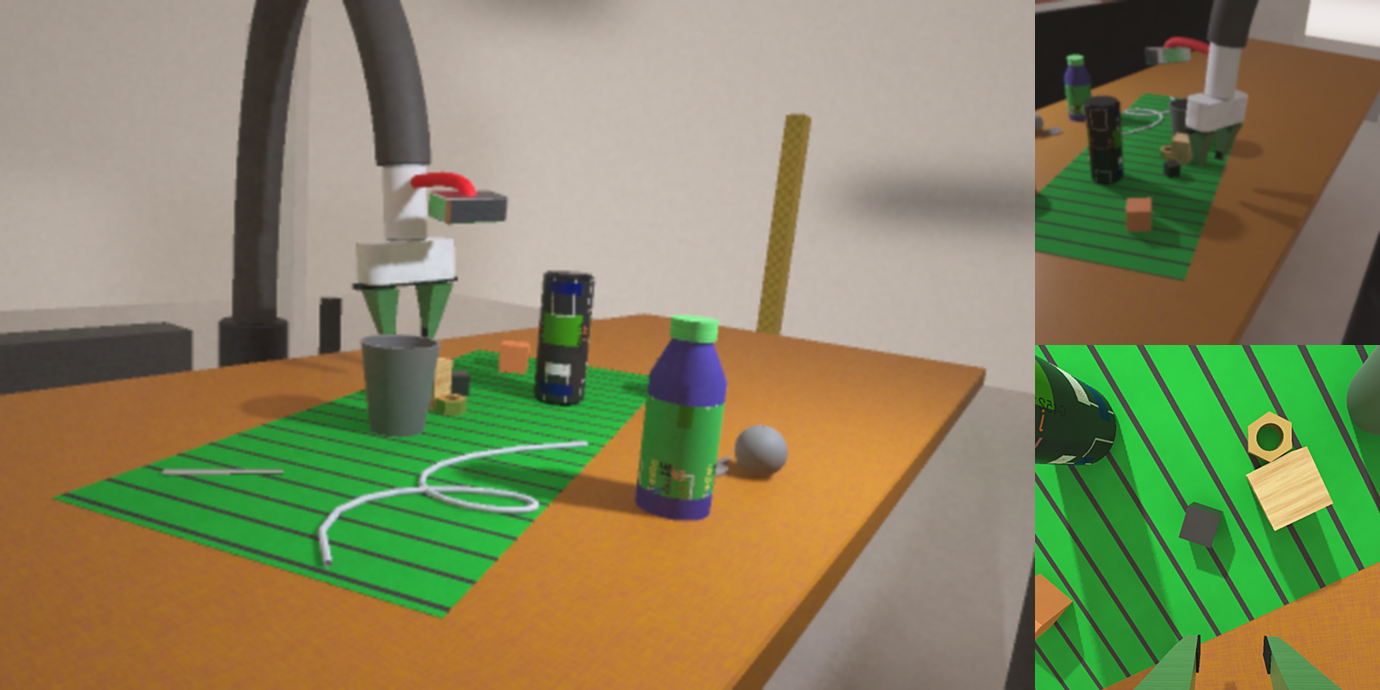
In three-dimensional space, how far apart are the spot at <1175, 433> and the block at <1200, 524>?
6.5 centimetres.
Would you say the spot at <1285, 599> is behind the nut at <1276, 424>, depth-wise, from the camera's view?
Yes.
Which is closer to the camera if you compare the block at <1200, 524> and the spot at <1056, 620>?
The block at <1200, 524>.
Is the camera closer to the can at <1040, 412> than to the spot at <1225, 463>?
Yes.
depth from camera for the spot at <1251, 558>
18.3 centimetres.
